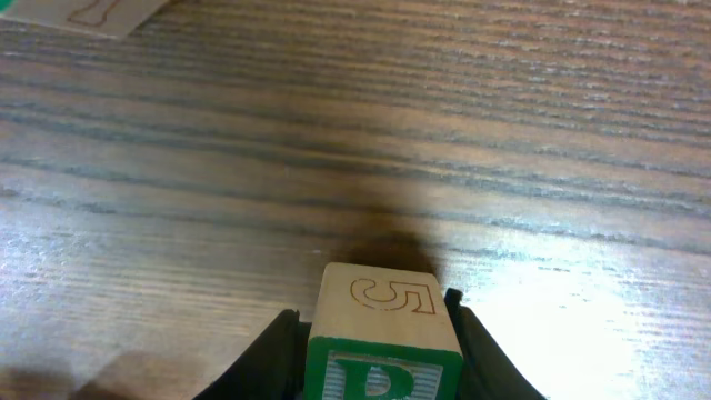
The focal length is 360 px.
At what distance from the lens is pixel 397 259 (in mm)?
103

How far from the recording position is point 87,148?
9.5 centimetres

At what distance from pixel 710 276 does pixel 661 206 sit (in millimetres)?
28

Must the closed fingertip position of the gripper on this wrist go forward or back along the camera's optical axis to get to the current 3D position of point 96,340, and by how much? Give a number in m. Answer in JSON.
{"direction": "forward", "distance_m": 0.020}

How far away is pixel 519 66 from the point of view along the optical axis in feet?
0.282

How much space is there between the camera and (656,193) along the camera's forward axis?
0.312 feet

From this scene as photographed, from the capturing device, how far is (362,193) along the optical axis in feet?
0.318

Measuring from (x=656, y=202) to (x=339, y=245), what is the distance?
0.283 ft

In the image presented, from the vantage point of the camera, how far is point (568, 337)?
0.359 feet

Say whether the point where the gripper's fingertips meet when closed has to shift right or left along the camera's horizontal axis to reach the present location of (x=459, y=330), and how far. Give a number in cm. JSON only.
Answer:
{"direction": "right", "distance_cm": 2.3}

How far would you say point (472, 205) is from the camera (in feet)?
0.319

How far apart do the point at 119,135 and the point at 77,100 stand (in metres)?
0.013

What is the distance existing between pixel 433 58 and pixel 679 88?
0.198 ft

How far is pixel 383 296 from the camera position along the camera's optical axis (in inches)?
3.34

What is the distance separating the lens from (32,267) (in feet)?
0.351

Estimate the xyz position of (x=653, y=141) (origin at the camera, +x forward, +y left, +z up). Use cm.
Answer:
(9.1, -7.7, 1.5)

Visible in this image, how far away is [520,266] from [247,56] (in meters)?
0.092

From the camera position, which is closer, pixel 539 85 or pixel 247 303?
pixel 539 85

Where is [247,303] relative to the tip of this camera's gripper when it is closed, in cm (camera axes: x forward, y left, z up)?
(1.4, 3.2, 0.3)

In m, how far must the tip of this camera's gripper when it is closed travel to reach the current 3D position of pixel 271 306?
0.028

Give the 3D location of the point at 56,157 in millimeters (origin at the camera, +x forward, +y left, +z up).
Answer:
(96, 80, 11)

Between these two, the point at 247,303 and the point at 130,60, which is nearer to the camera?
the point at 130,60

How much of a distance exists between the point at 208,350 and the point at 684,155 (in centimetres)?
14.6

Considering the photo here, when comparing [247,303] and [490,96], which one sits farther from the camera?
[247,303]

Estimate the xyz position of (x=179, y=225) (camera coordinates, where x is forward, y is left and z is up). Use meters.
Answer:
(0.101, 0.049, -0.007)
